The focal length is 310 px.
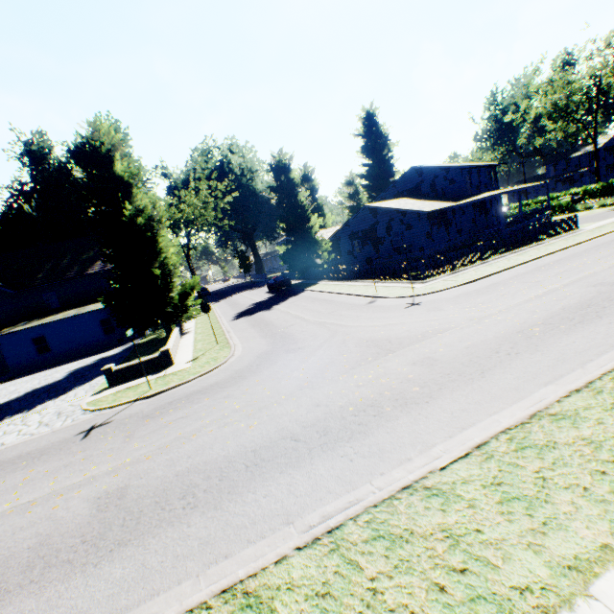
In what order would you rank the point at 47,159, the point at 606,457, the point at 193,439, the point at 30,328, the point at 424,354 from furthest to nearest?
the point at 47,159 → the point at 30,328 → the point at 424,354 → the point at 193,439 → the point at 606,457

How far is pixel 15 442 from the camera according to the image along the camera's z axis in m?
10.4

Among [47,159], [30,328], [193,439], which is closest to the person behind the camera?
[193,439]

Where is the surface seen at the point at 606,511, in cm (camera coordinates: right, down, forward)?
(341, 233, 349)

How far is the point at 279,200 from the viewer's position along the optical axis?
3688 centimetres

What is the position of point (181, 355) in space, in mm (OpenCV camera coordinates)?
(-6703, 2594, 16438)

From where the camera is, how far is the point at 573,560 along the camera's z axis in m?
3.12

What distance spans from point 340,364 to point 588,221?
103ft

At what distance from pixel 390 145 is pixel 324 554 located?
207 feet

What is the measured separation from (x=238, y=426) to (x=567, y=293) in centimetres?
1204

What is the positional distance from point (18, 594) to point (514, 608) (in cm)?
660

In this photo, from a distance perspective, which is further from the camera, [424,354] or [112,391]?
[112,391]

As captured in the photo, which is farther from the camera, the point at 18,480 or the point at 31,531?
the point at 18,480

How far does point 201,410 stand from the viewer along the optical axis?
30.1 ft

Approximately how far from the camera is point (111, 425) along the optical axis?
979cm

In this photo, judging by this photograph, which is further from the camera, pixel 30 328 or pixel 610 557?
pixel 30 328

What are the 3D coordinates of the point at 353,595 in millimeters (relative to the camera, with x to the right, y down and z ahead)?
(504, 3122, 3324)

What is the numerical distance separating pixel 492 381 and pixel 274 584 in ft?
18.9

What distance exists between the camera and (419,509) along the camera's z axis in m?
4.11

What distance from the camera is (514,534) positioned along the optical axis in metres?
3.50

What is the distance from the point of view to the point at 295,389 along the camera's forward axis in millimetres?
8953

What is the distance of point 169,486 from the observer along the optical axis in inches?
240

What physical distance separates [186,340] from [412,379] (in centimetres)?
1654
